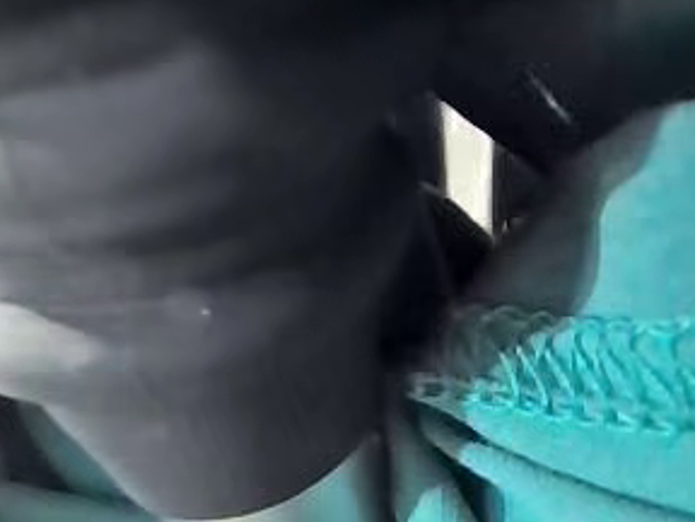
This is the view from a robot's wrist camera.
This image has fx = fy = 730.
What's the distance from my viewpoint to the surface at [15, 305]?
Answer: Roughly 3.0 inches.
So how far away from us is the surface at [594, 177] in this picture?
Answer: Roughly 2.6 inches.
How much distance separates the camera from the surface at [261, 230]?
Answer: Roughly 2.7 inches.
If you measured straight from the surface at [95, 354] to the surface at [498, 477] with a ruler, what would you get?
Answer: Roughly 1.7 inches.
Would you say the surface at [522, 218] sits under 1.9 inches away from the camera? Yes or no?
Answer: No.
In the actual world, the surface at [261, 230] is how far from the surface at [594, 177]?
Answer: Roughly 1.2 inches.
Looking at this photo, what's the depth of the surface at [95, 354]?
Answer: Roughly 2.9 inches.
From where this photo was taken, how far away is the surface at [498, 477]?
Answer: Roughly 2.7 inches.
